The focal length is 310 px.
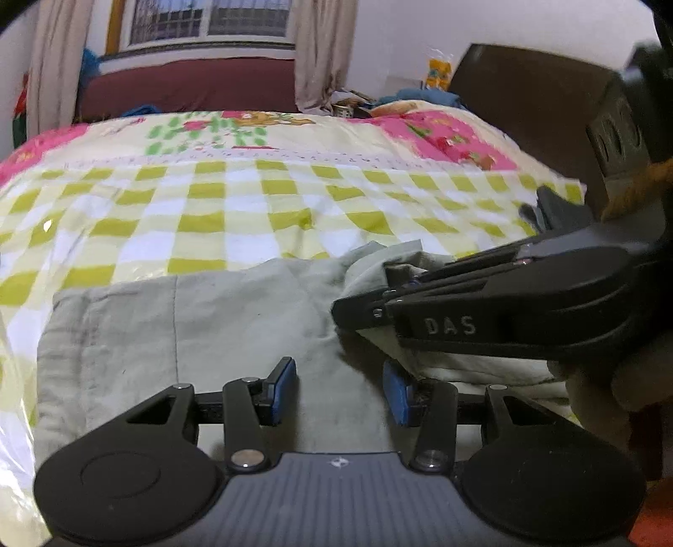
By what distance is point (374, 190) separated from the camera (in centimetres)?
54.1

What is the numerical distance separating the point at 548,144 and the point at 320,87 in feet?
5.275

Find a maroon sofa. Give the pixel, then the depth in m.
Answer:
[189, 88], 1.603 m

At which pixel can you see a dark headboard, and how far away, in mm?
(530, 97), 921 mm

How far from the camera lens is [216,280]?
220 millimetres

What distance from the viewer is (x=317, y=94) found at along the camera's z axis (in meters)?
1.886

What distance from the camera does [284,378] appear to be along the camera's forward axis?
0.411 feet

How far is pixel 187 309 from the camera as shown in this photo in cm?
19.6

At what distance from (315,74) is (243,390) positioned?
2.306 metres

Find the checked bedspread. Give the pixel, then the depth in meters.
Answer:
(236, 202), 0.395 meters

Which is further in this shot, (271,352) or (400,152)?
(400,152)

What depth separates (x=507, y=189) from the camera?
0.685 m

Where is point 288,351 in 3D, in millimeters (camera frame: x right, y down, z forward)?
(-31, 34, 182)

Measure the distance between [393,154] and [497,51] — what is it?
1033mm

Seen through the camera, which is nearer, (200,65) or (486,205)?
(486,205)

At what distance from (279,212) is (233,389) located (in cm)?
32.7

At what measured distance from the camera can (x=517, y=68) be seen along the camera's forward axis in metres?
0.945

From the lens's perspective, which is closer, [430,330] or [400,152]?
[430,330]

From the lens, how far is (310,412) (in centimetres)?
15.7

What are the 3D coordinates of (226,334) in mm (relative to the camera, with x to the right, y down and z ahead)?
(-72, 26, 189)
